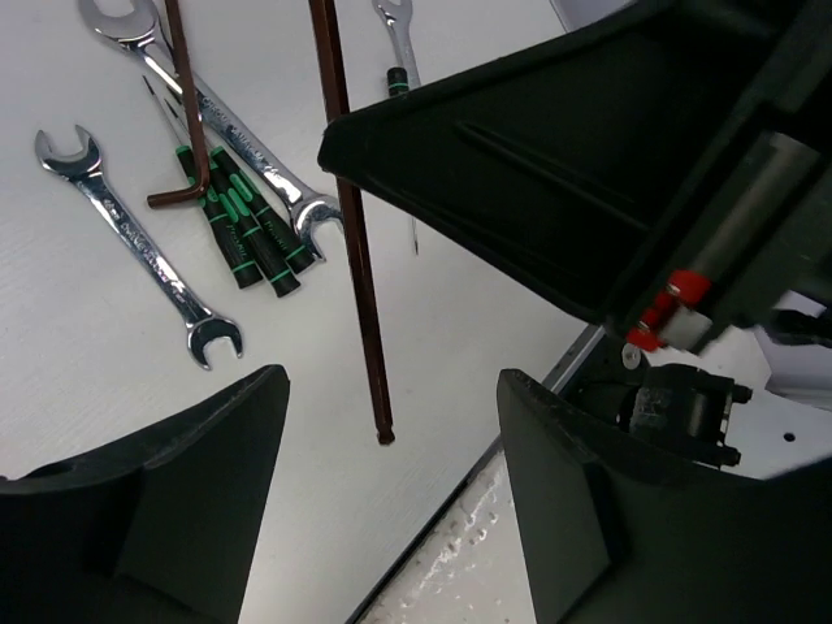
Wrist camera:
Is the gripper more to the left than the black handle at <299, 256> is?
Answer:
nope
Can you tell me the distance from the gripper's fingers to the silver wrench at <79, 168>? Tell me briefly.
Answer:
Distance from the claw tips to the silver wrench at <79, 168> is estimated at 261 mm.
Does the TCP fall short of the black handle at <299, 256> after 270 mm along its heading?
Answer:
nope
